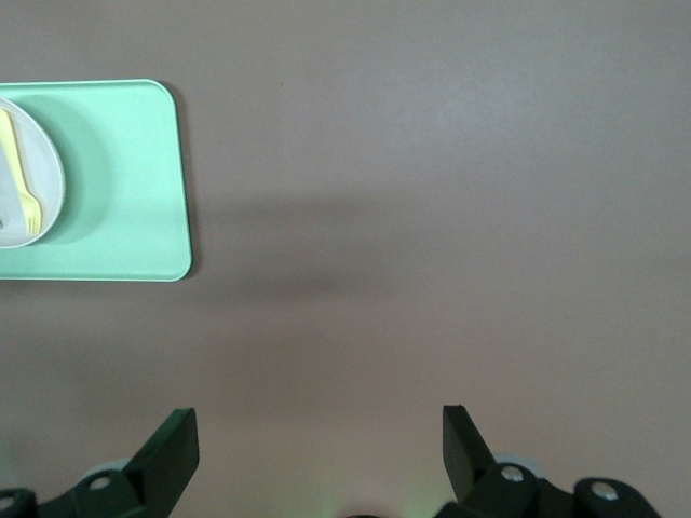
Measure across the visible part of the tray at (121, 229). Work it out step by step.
Real size ≈ 27.2 cm
Edges: (96, 81), (96, 280)
Apparent size = 280 - 81 = 199 px
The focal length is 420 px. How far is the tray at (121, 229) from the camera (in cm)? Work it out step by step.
Distance from the camera = focal length * real size / apparent size = 420 * 27.2 / 199 = 57.4 cm
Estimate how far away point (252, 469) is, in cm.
66.8
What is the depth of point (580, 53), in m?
0.474
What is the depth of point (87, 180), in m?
0.567
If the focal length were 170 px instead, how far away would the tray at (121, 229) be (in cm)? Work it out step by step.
Distance from the camera = focal length * real size / apparent size = 170 * 27.2 / 199 = 23.2 cm
